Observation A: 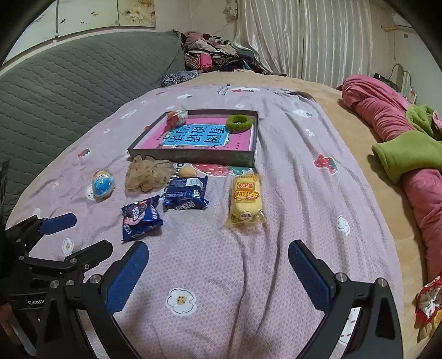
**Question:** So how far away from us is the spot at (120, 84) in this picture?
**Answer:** I'd estimate 757 mm.

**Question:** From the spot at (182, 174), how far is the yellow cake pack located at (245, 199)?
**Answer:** It comes to 127 mm.

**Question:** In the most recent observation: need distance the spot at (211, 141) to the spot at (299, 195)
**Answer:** I'd say 251 mm.

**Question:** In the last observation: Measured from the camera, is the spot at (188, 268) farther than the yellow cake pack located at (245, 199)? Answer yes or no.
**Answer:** no

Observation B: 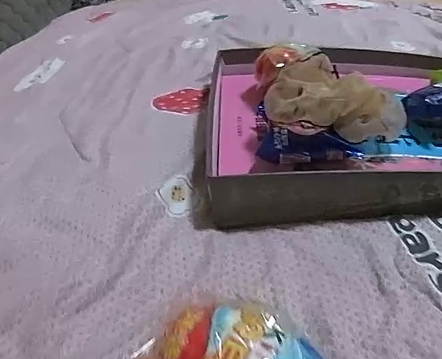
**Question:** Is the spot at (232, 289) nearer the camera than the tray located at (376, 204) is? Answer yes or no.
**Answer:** yes

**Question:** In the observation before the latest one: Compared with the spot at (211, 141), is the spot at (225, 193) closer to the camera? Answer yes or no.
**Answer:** yes

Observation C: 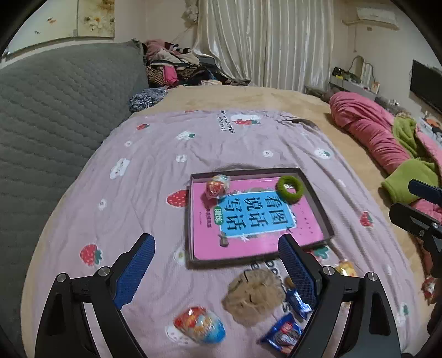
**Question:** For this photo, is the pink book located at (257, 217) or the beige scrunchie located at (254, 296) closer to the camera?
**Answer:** The beige scrunchie sits closer.

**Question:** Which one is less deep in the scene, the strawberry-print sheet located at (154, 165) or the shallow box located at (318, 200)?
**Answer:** The shallow box is nearer.

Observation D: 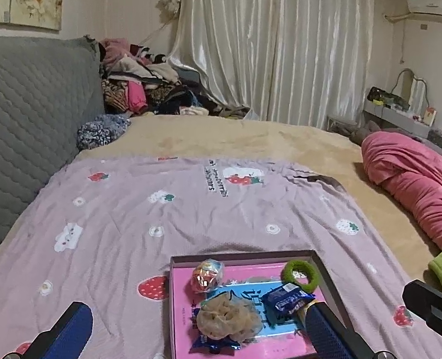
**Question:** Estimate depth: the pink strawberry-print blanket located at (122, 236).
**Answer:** 529 mm or so.

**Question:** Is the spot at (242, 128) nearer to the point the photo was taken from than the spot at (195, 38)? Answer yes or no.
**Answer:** yes

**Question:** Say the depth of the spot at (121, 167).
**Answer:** The camera is 838 mm from the spot at (121, 167).

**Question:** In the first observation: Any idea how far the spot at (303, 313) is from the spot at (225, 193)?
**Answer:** 208 mm

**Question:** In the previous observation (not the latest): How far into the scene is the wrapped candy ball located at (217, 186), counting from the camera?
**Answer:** Looks like 380 mm.

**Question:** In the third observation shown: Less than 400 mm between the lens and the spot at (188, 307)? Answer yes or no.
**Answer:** yes

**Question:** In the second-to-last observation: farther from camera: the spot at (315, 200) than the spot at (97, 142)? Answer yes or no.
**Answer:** no

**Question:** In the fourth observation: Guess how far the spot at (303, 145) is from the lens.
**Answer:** 1282 mm.

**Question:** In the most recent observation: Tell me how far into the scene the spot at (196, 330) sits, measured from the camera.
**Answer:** 357 mm from the camera.

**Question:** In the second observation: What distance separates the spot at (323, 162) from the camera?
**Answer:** About 279 mm.

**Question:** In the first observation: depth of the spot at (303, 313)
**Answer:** About 135 mm from the camera.

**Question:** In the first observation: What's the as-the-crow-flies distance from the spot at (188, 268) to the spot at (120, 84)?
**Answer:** Straight line: 1115 mm.

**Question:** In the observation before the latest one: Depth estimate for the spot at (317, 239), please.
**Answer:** It's roughly 318 mm from the lens.

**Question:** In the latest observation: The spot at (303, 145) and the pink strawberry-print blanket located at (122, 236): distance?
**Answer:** ~1039 mm

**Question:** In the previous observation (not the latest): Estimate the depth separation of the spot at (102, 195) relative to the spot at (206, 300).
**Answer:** About 159 mm.

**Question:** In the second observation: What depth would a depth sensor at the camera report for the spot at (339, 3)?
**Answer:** Roughly 718 mm from the viewpoint.

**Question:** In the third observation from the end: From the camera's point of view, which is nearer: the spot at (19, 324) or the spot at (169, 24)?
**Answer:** The spot at (19, 324), it seems.

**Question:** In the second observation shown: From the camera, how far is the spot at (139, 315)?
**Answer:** Its depth is about 182 mm.

